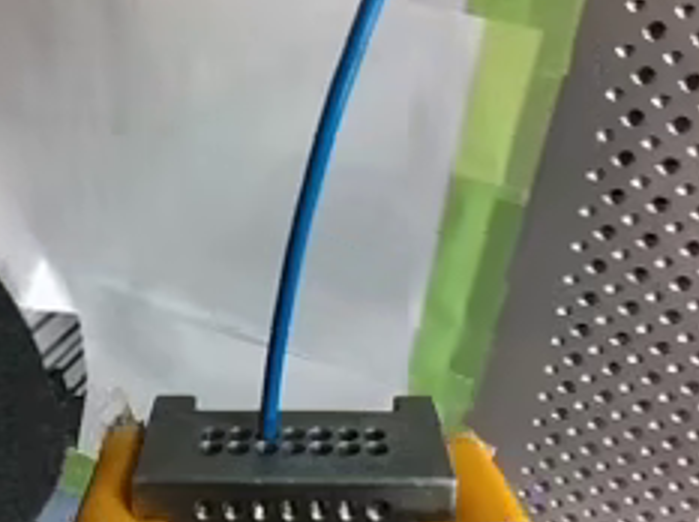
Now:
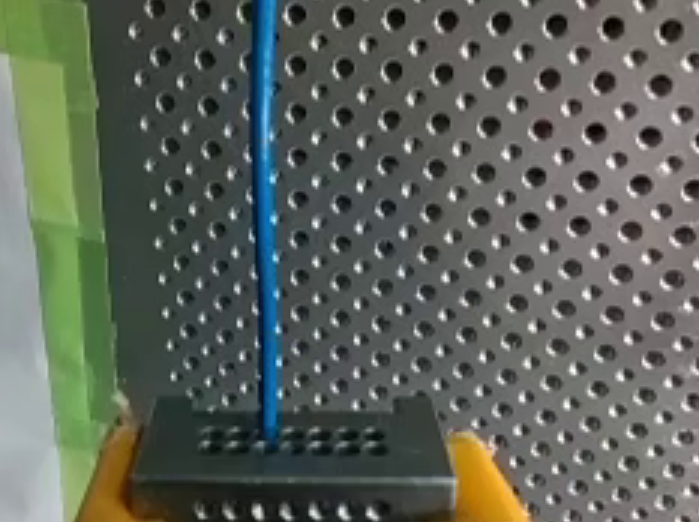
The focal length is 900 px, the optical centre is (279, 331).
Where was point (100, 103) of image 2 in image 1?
[570, 70]
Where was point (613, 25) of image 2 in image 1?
out of view
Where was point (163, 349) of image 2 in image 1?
[553, 314]
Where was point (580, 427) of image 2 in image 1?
out of view
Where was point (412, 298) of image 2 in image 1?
out of view
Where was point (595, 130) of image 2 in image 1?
out of view
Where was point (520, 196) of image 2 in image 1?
out of view
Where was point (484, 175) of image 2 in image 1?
out of view
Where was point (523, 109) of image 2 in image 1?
out of view
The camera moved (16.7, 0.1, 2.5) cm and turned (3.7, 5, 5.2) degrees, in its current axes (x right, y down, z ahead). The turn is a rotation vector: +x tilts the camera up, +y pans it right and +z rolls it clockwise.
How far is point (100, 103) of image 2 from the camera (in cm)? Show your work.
Same point in image 1: (570, 70)
Lens distortion: small
Corrected for the turn = (570, 70) rotated by (-3.7, -5, -5.2) degrees = (460, 116)
Shift in x = 460 - 100 = 360 px
Pixels from centre = 460 - 279 = 181 px
Depth = (focal length * move right - pixels from centre * move ahead) / shift = (900 * 16.7 - 181 * 2.5) / 360 = (15030 - 452.5) / 360 = 14577.5 / 360 = 40.5 cm
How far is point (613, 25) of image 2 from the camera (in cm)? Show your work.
Same point in image 1: out of view, so can't triangulate
Estimated depth ~ 33.5 cm
